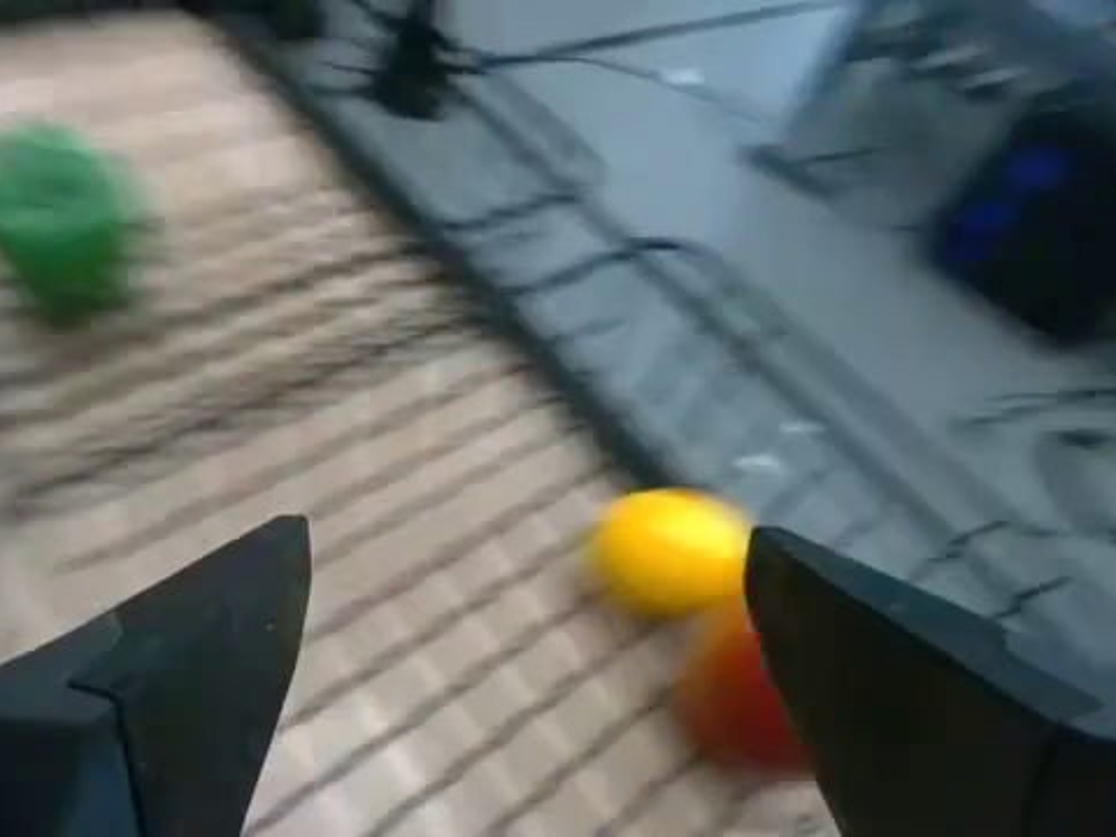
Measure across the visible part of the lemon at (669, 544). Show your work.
True span ≈ 5.4 cm
Endpoints: (658, 614), (678, 488)
Span in pixels = √((678 - 658)² + (614 - 488)²) = 128 px
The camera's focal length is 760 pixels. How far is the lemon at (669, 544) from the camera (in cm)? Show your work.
Distance from the camera = focal length × true span / span in pixels = 760 × 5.4 / 128 = 32.1 cm
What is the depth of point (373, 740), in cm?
28.7
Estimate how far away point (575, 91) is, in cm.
235.4
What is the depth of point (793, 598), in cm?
9.4
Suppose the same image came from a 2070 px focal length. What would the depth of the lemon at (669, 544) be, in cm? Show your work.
Distance from the camera = focal length × true span / span in pixels = 2070 × 5.4 / 128 = 87.3 cm
